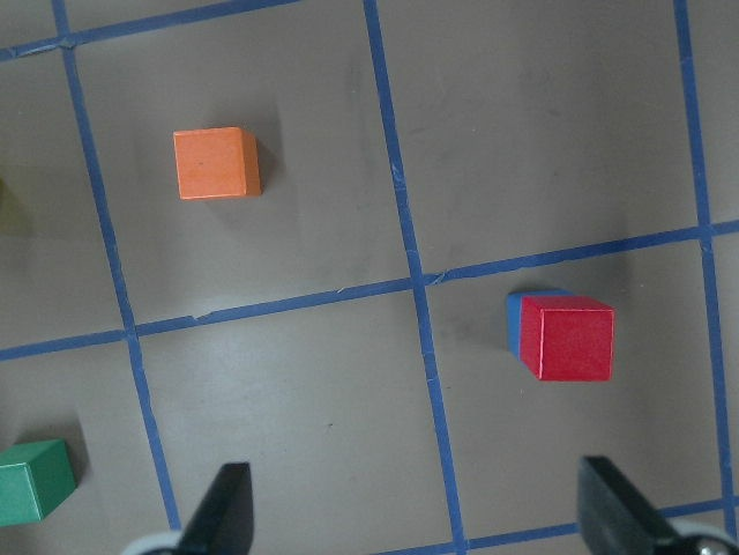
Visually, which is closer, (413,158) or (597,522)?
(597,522)

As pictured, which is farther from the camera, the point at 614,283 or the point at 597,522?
the point at 614,283

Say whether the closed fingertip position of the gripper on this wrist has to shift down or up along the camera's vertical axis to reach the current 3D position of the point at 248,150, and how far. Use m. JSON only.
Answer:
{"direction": "up", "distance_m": 0.153}

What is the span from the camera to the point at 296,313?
0.45 m

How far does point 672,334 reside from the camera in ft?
1.47

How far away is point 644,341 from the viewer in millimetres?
449

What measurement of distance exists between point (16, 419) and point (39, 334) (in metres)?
0.08

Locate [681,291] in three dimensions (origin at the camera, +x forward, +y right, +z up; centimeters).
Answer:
(44.3, 25.6, -1.2)

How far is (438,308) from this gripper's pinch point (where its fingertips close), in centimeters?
29.3

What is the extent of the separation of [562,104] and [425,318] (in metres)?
0.20

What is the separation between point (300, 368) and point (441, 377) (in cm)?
12.0

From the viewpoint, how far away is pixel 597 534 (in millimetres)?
133

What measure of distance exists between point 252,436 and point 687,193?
16.30 inches

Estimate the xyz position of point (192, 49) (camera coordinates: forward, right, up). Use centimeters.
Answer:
(42.3, -14.2, 18.0)

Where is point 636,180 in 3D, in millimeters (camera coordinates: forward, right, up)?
(432, 213, 78)

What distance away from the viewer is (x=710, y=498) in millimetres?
467

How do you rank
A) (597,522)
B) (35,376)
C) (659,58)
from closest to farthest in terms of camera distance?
1. (597,522)
2. (659,58)
3. (35,376)

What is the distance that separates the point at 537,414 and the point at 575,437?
3.9cm

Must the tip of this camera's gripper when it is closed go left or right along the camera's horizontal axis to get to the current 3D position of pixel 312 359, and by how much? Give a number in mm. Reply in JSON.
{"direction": "left", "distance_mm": 62}

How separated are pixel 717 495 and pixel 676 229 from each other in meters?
0.24

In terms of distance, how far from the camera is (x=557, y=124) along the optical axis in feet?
1.40

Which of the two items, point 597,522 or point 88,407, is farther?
point 88,407

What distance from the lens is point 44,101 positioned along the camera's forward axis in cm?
43.1

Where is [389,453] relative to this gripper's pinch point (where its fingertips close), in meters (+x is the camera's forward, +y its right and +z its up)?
(0.305, 0.004, -0.095)

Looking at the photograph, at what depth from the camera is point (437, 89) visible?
42.4 cm

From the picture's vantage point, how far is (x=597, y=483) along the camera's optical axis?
132mm

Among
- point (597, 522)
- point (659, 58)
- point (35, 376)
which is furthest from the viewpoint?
point (35, 376)
